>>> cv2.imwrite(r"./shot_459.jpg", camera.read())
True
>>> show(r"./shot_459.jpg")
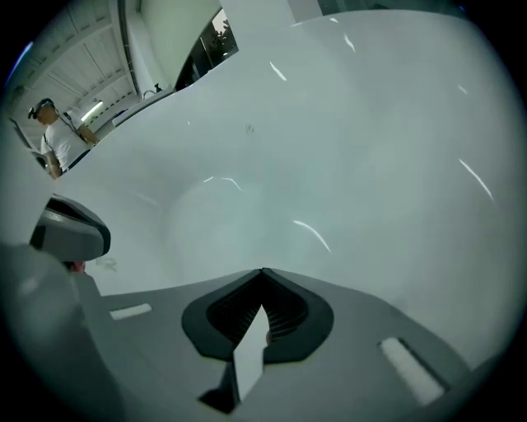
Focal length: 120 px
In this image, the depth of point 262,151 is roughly 0.337 m.
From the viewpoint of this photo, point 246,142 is 0.367 m away.
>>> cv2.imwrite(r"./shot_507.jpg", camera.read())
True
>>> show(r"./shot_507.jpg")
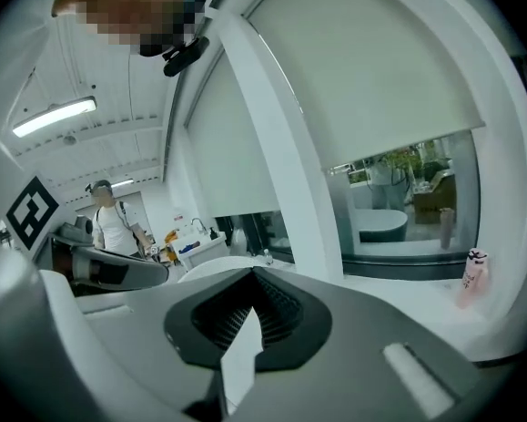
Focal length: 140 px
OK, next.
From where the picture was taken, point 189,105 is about 1.463 m away.
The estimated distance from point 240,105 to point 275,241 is 1.339 m.
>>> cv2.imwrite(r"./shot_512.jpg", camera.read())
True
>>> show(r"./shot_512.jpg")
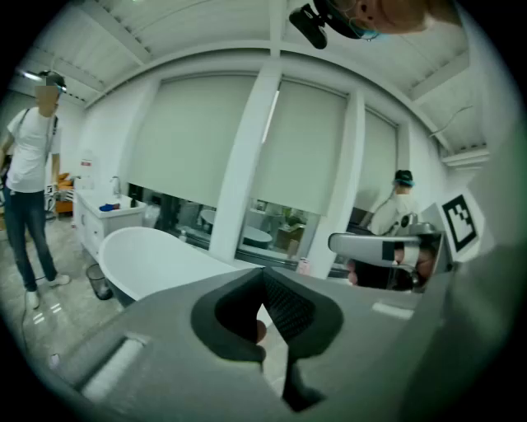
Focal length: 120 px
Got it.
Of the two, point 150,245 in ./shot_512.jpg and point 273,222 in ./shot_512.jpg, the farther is point 273,222 in ./shot_512.jpg.
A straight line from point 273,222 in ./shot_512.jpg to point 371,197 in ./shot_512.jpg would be 1.228 m long.
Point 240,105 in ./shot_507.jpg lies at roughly 0.871 m from the camera.
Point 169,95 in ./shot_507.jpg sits 1.179 m from the camera.
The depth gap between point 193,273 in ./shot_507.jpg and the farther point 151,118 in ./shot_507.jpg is 0.619 m.
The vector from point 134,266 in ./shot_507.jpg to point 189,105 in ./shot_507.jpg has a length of 2.224 m.
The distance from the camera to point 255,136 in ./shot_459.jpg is 0.321 m.
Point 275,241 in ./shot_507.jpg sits 1.525 m from the camera.
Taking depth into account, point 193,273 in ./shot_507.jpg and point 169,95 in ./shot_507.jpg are 2.078 m apart.
